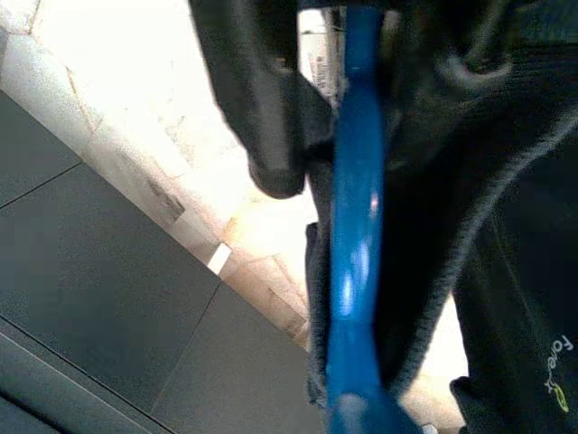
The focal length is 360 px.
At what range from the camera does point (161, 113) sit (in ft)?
2.751

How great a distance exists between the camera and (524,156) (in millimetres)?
67

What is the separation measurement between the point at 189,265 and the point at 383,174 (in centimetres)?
80.4

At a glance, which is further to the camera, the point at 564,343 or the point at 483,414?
the point at 483,414

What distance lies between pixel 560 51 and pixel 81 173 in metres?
0.836

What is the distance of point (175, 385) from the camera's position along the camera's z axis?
624mm

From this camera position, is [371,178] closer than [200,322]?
Yes

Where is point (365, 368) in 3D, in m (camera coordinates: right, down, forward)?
(0.015, 0.028, 0.070)

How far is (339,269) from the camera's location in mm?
71

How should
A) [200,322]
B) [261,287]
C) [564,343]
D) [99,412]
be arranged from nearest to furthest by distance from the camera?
[564,343], [99,412], [200,322], [261,287]

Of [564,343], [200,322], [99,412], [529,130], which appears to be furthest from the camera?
[200,322]

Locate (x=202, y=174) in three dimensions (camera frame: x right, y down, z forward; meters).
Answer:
(-0.218, -0.126, 0.908)

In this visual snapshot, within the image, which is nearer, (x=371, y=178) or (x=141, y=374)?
(x=371, y=178)

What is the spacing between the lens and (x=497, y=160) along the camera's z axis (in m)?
0.069

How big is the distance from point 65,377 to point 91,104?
0.636m

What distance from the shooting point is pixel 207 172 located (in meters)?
0.903

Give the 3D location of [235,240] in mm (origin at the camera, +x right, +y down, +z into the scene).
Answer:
(-150, 44, 998)

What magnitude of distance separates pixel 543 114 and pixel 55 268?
0.674 m

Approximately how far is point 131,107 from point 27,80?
0.853 feet

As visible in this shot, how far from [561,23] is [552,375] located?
1.016 feet

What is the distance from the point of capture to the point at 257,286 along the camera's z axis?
1.065 m

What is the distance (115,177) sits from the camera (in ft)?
3.116

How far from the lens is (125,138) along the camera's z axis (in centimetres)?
88.8
